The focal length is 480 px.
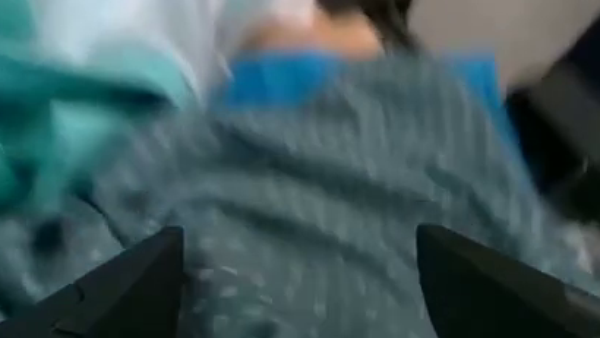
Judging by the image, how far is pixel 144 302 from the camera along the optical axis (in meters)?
0.077

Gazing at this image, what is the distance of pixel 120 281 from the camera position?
0.074 meters

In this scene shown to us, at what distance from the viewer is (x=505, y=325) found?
0.078 metres

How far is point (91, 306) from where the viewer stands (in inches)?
2.57

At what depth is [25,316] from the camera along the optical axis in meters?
0.062

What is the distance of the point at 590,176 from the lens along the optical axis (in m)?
0.202

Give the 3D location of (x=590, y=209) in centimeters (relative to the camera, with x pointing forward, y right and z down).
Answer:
(20.7, 12.1, 1.7)

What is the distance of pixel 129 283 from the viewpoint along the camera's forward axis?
0.240 ft

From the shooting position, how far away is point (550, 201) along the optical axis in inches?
8.37

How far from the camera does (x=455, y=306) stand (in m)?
0.092

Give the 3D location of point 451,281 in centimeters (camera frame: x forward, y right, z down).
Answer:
(9.4, 2.9, 2.2)
